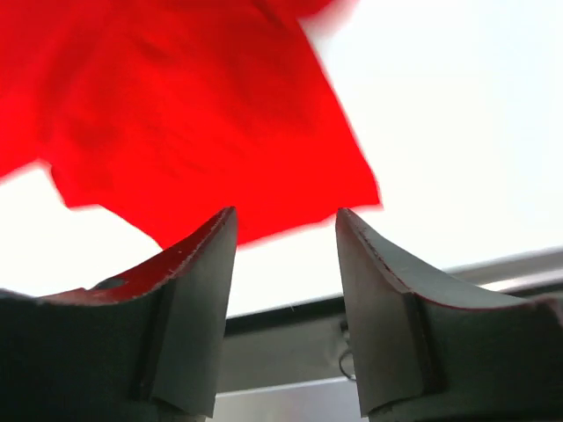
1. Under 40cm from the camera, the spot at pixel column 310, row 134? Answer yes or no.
yes
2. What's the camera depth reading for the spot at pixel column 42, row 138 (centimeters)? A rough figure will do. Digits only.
22
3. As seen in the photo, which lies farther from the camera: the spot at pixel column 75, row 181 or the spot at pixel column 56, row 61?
spot at pixel column 75, row 181
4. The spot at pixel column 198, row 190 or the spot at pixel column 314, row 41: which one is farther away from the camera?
spot at pixel column 198, row 190
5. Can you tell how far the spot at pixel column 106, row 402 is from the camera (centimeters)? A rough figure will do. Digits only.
5
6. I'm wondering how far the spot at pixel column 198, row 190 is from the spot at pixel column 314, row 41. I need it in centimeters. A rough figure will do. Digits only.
12
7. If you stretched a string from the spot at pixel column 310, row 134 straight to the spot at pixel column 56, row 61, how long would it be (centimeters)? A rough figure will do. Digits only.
16
